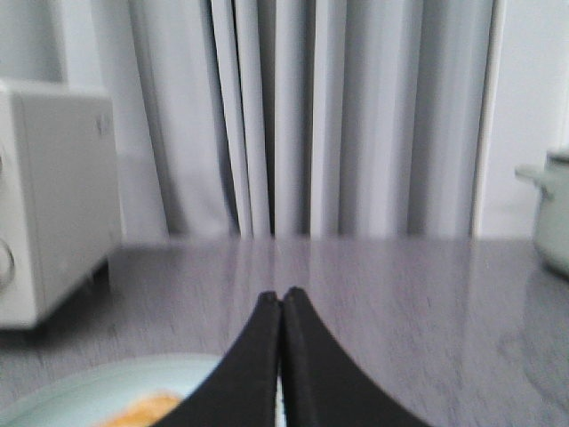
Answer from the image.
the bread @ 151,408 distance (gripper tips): 190 mm
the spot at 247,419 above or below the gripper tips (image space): below
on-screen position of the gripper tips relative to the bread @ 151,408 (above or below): above
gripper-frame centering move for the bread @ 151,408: 81 mm to the left and 136 mm down
